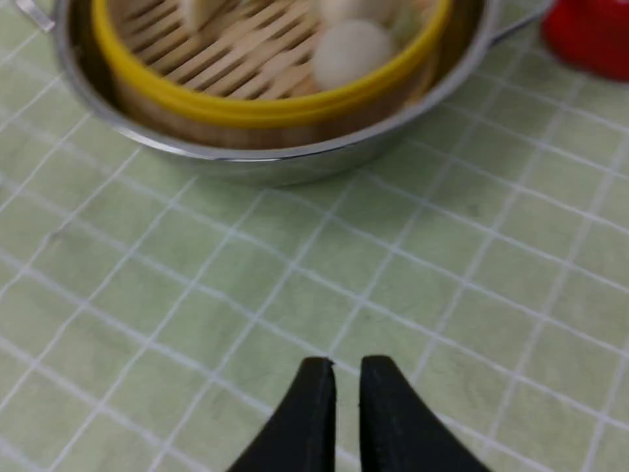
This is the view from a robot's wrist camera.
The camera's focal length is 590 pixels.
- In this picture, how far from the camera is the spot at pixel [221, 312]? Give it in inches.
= 14
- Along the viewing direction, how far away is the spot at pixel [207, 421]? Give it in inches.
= 12
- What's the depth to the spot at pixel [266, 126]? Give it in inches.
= 13
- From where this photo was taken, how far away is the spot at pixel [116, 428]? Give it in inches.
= 12
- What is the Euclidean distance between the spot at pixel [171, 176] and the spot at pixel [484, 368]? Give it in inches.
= 9
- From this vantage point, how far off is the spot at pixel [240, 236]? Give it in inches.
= 15
